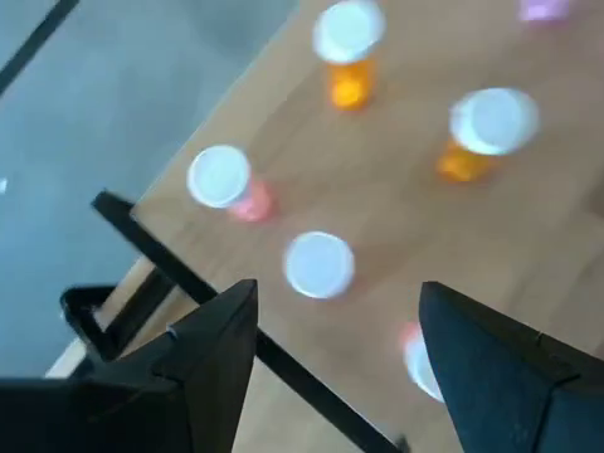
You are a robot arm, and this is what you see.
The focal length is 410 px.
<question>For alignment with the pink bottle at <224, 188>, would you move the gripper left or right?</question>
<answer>My answer: left.</answer>
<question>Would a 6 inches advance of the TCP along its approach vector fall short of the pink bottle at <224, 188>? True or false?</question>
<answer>False.</answer>
